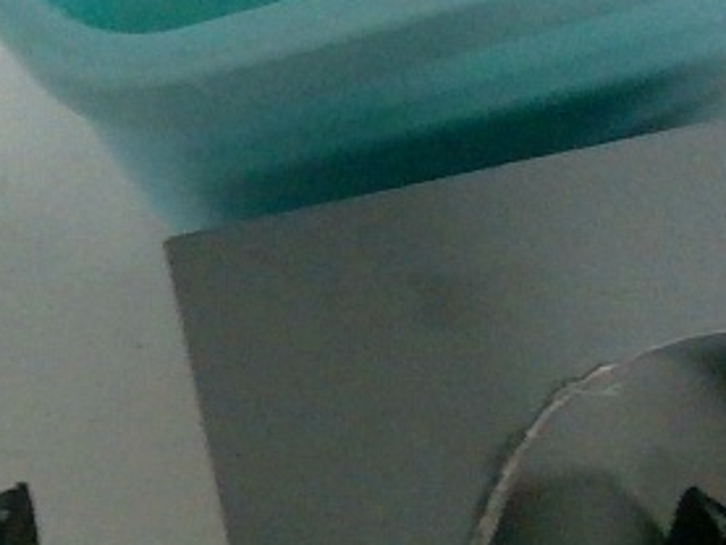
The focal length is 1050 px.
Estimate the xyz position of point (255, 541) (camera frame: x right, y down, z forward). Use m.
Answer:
(-0.009, 0.023, 0.090)

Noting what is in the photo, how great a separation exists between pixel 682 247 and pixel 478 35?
0.030 metres

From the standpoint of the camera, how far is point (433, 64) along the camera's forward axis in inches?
3.52

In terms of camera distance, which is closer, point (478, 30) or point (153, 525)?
point (478, 30)

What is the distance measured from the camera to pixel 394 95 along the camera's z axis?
96 mm

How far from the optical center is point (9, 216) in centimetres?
17.3

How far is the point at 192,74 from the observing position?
0.075 m

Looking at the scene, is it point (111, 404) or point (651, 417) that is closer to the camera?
point (651, 417)

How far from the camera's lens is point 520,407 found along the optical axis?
9.5 cm

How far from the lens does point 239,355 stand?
3.69 inches

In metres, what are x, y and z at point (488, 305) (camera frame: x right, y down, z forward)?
(0.011, 0.003, 0.096)

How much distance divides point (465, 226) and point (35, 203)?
0.329ft

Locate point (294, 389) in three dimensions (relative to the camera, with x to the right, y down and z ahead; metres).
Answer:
(-0.006, 0.010, 0.093)

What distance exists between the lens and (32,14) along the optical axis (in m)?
0.075

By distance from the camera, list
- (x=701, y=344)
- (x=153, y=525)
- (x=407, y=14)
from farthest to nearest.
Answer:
(x=153, y=525), (x=701, y=344), (x=407, y=14)

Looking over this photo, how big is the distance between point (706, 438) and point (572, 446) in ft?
0.047

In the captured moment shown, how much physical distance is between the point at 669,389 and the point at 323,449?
3.4 centimetres

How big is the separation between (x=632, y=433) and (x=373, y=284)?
30 mm

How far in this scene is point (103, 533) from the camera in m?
0.163

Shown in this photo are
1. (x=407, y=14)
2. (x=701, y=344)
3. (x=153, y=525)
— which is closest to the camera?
(x=407, y=14)

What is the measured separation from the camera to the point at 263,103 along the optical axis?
86mm
